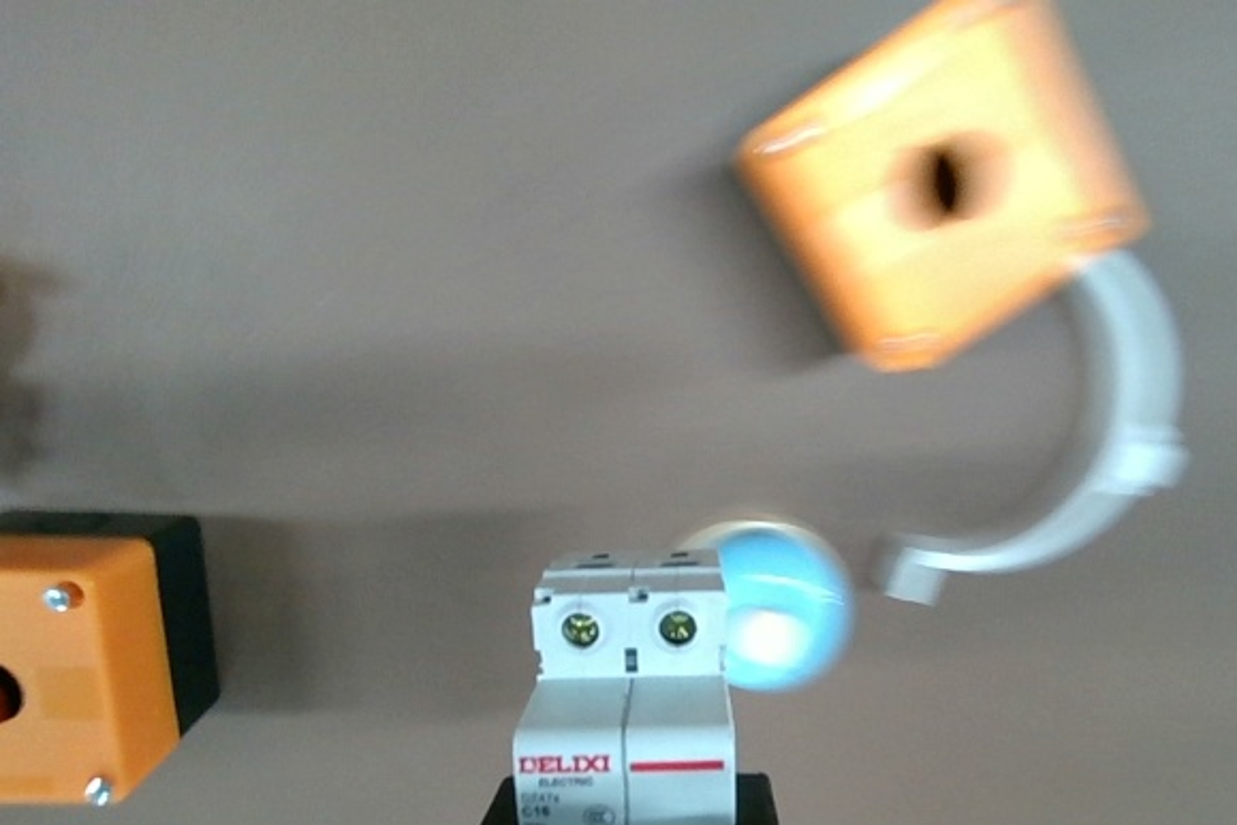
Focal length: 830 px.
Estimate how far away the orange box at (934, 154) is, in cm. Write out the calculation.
Real span ≈ 7.8 cm
Edge pixels: (870, 52), (1029, 303)
Span in pixels = √((1029 − 870)² + (303 − 52)²) = 297 px
Depth = focal length × real span ÷ span in pixels = 830 × 7.8 ÷ 297 = 21.8 cm
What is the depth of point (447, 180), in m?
0.267
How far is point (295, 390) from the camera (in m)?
0.283
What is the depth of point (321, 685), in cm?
31.3
